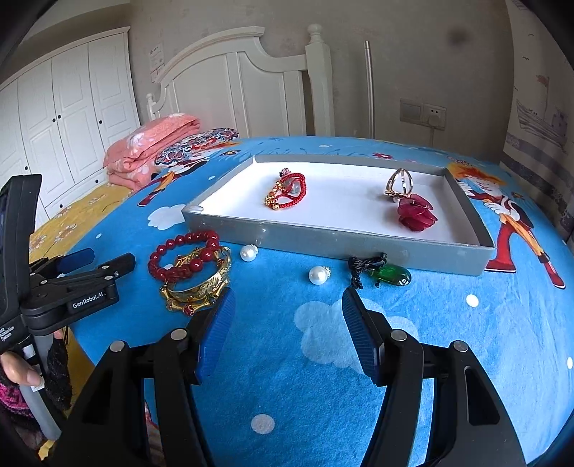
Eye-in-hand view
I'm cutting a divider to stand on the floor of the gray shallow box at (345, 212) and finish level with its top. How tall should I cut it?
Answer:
2.9 centimeters.
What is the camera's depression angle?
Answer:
37 degrees.
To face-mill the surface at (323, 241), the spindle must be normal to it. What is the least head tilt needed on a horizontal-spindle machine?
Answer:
5 degrees.
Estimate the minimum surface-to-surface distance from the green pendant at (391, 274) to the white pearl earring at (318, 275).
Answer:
2.9 centimeters.
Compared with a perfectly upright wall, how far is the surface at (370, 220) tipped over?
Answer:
88 degrees.
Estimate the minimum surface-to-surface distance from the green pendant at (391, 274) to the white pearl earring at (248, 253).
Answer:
9.0 centimeters.
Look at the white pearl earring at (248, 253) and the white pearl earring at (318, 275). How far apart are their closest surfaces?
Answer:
5.1 centimeters.
